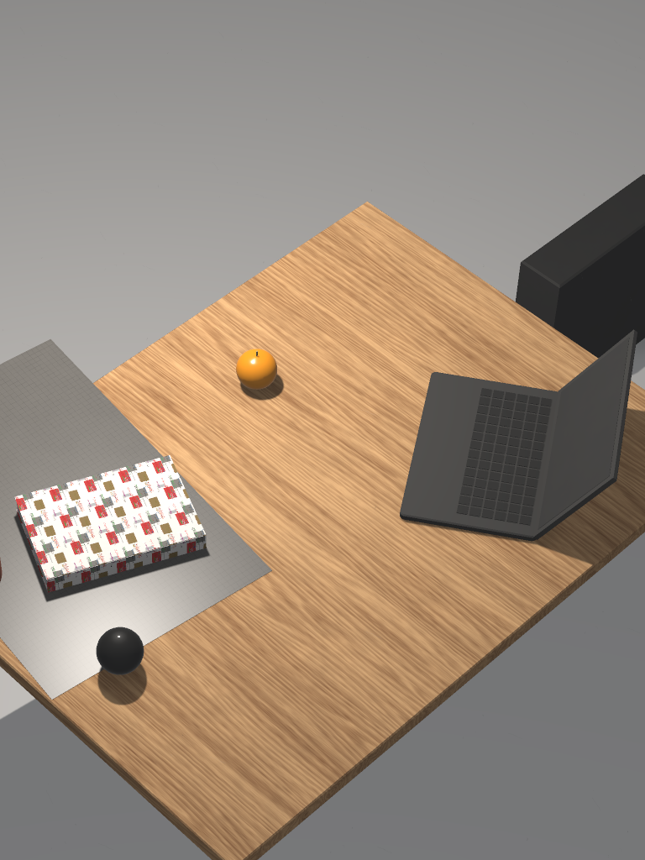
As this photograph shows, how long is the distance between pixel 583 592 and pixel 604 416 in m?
1.12

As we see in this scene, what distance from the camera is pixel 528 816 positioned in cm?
394.8

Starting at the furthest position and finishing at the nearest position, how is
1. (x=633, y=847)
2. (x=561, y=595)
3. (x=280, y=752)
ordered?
(x=633, y=847) > (x=561, y=595) > (x=280, y=752)

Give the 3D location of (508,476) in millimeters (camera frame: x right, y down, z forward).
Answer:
(283, 71, 3314)

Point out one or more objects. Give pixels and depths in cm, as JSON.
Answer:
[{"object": "book", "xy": [109, 523], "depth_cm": 320.5}]

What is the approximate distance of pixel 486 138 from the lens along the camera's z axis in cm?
521.6

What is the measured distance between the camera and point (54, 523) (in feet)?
10.51

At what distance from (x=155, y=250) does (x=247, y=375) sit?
1577 mm

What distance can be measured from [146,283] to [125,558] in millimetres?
1765

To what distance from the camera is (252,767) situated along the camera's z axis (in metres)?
2.96

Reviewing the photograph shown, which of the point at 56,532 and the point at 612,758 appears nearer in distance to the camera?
the point at 56,532

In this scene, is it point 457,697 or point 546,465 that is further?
point 457,697

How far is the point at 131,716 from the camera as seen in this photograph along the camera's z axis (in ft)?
9.89

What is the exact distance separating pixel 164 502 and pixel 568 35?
8.715 ft

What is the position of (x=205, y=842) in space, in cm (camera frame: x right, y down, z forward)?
(-15.5, 54.7, 288.4)

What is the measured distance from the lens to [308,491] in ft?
10.82

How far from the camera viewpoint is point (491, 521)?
10.674ft

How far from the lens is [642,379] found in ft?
15.40
